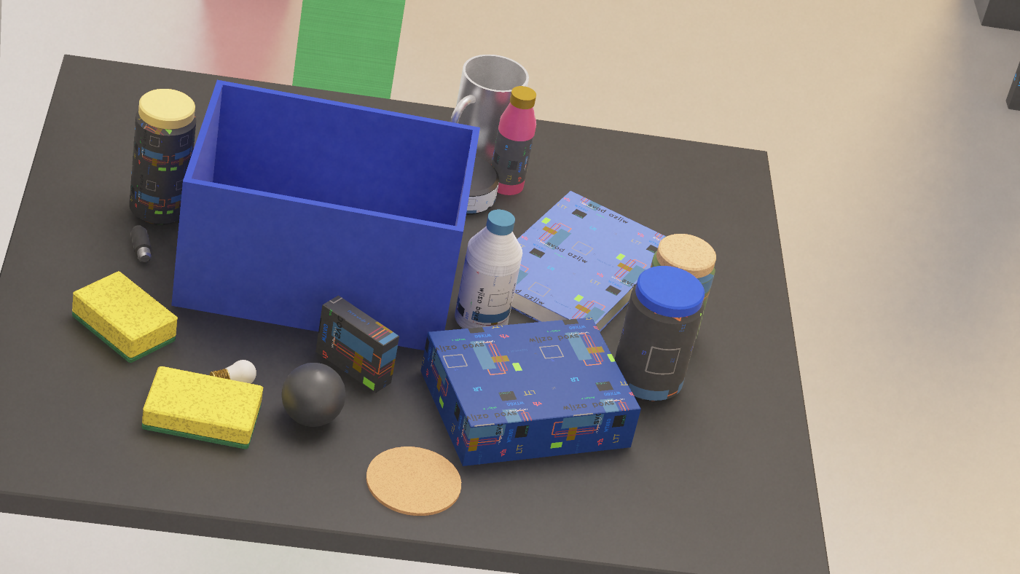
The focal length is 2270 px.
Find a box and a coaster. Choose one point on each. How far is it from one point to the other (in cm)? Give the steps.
Box: pixel (529, 390), depth ≈ 239.1 cm
Coaster: pixel (413, 481), depth ≈ 233.2 cm
Offset in the image plane ≈ 15.0 cm
Depth offset = 239.1 − 233.2 = 5.9 cm
Distance = √(offset in the image plane² + depth offset²) = √(15.0² + 5.9²) = 16.1 cm
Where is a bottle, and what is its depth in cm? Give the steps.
Pixel: (489, 274)
Edge pixels: (479, 327), (503, 209)
Span in the image = √((503 − 479)² + (327 − 209)²) = 120 px
Actual span ≈ 14.0 cm
Depth = focal length × actual span ÷ span in the image = 2270 × 14.0 ÷ 120 = 264.8 cm
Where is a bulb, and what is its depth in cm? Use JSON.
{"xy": [237, 372], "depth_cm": 239.1}
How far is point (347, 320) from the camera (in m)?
2.416
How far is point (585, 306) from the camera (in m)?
2.573
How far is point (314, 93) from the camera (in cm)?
286.2
